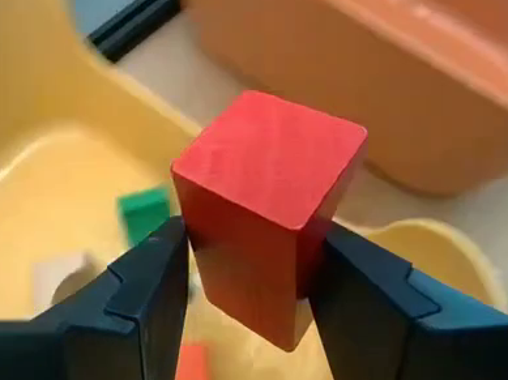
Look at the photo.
Is the breadth of the red block at (269, 195) smaller than 6 centimetres? Yes or no?
yes
